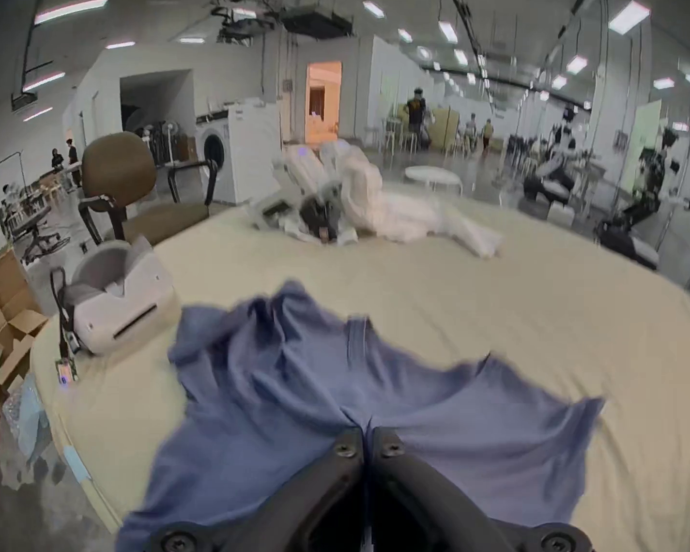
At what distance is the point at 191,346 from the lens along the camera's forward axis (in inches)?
10.70

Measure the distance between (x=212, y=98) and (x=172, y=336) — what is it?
6.983m

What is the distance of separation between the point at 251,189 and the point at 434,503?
2.492 meters

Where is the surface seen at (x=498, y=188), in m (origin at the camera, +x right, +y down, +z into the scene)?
(2.297, -1.407, 3.656)

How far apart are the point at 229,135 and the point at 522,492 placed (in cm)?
240.5

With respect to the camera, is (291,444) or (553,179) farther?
(553,179)

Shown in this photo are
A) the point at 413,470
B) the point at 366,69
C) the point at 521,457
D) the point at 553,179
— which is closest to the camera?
the point at 413,470

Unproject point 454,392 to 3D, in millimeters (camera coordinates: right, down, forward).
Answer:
(115, 121, 254)

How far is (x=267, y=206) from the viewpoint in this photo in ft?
1.973

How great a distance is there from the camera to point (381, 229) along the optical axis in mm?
562

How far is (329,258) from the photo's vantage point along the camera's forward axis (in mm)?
510

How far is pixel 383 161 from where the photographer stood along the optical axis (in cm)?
469.2

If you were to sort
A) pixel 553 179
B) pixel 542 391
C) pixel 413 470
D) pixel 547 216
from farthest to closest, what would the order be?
pixel 553 179 → pixel 547 216 → pixel 542 391 → pixel 413 470

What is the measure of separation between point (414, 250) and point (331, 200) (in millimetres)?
196

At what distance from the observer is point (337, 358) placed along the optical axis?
288mm

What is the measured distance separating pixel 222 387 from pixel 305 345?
10.1 cm

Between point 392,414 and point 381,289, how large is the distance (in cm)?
22.6

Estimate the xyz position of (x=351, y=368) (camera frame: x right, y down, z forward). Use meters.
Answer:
(0.006, 0.098, 0.279)

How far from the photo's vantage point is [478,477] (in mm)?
167

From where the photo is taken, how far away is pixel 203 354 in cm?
27.0

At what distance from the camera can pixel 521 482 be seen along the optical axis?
15.8 centimetres

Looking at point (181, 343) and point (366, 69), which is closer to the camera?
point (181, 343)

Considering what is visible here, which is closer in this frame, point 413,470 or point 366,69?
point 413,470
